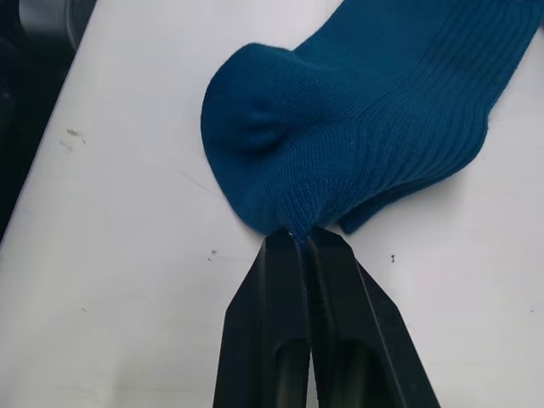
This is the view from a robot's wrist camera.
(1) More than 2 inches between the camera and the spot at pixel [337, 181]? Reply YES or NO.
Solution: YES
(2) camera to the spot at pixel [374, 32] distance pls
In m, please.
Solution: ~0.13 meters
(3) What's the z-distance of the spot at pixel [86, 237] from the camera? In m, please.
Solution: ~0.11 meters
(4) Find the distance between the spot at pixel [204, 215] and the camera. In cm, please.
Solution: ~12 centimeters
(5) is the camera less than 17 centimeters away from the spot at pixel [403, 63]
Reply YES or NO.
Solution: YES
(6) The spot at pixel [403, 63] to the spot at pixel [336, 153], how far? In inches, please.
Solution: ~2 inches
